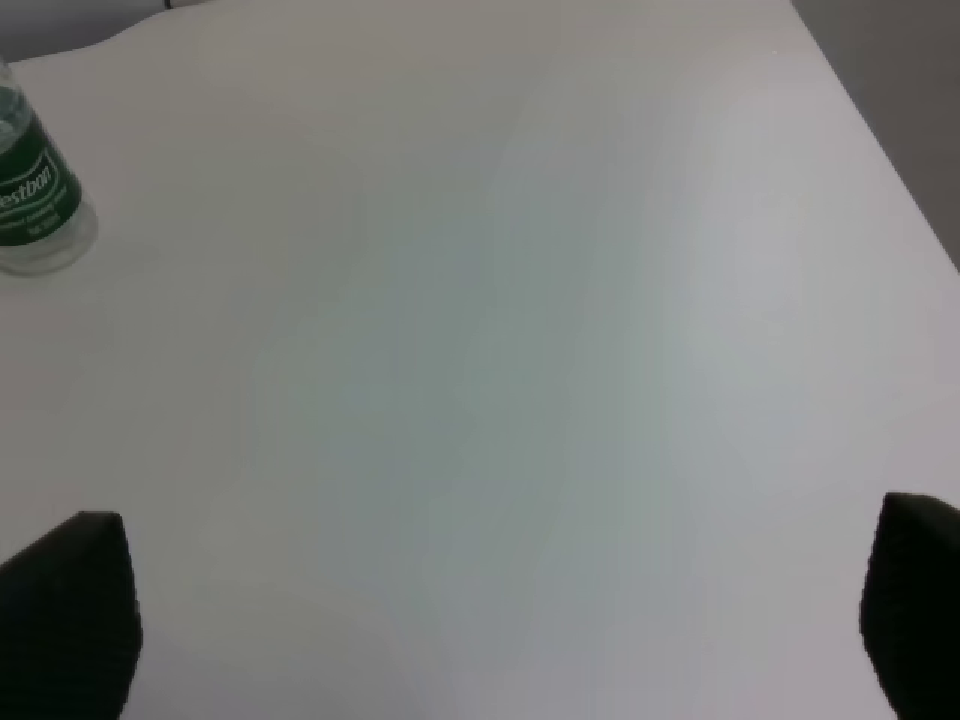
### State whether the bottle at (48, 218) appears left or right of the gripper.
Left.

### Determine if the end effector, advanced 0.5 m along its pointing direction, would still be short of the bottle at (48, 218).
Nope.

